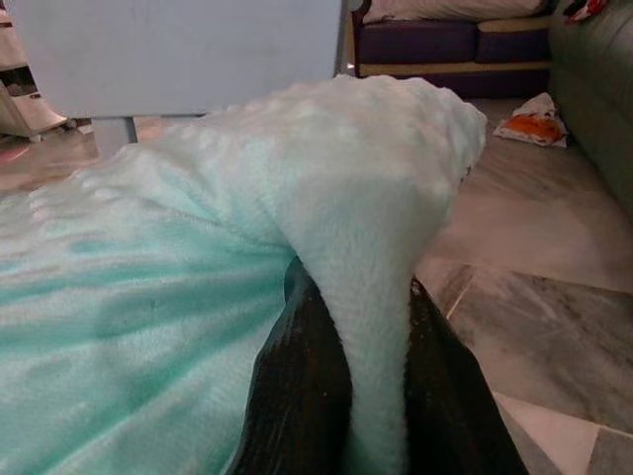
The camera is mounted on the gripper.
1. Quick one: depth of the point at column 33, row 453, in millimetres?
It's about 82 millimetres away.
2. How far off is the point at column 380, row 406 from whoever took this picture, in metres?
About 0.06 metres from the camera.
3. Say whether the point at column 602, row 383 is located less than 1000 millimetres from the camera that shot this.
yes
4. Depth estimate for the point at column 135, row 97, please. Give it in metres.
The camera is 0.41 metres from the point at column 135, row 97.
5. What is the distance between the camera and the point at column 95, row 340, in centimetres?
The point at column 95, row 340 sits about 10 centimetres away.
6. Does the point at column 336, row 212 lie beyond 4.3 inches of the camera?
no
